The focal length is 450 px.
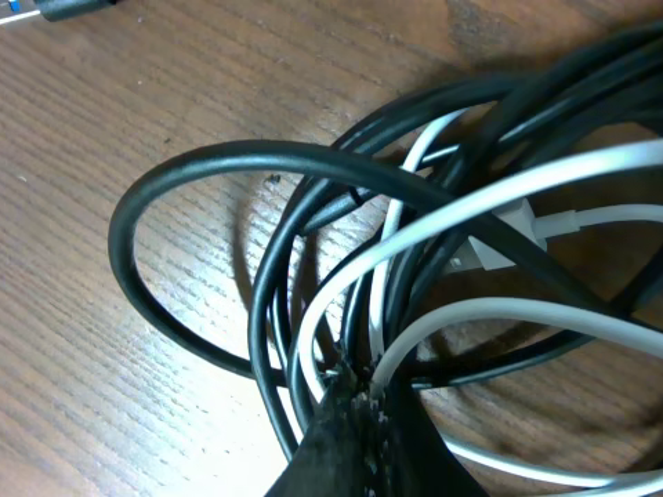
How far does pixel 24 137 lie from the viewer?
13.8 centimetres

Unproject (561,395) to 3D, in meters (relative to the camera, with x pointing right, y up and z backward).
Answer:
(0.058, -0.037, -0.110)

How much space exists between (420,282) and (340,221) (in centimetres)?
2.9

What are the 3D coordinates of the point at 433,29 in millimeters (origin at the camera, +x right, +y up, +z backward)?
(23, 50, -101)

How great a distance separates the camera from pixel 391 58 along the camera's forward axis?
0.105 m

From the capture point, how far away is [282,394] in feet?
0.416

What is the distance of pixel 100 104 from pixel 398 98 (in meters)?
0.086

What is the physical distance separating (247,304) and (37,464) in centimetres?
10.9

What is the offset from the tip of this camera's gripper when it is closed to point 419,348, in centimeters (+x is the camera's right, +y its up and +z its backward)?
(1.8, 0.8, -2.1)

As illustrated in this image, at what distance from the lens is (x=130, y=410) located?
0.149 metres

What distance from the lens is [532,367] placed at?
0.111 meters

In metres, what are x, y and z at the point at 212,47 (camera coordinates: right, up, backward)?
(-0.030, 0.052, -0.116)

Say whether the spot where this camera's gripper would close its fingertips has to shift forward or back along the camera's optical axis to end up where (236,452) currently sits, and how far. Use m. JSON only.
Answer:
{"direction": "forward", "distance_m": 0.046}

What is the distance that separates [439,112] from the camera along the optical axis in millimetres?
93

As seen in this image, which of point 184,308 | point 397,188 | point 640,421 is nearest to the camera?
point 397,188

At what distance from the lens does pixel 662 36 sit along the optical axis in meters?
0.080

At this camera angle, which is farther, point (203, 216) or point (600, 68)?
point (203, 216)

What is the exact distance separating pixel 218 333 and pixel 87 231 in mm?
51

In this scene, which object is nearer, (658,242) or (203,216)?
(658,242)

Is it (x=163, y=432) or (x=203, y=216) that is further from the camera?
(x=163, y=432)

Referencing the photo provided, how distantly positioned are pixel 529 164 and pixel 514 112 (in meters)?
0.010

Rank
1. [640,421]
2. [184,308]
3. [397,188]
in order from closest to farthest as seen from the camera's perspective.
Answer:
[397,188] < [640,421] < [184,308]

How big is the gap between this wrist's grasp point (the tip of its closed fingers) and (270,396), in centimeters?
3.0

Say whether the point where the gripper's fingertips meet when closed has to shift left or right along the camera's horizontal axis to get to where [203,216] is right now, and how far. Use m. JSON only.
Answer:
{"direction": "left", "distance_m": 0.040}

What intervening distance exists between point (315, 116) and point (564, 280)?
0.226 feet

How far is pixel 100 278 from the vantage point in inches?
5.55

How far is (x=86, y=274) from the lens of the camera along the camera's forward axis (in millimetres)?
142
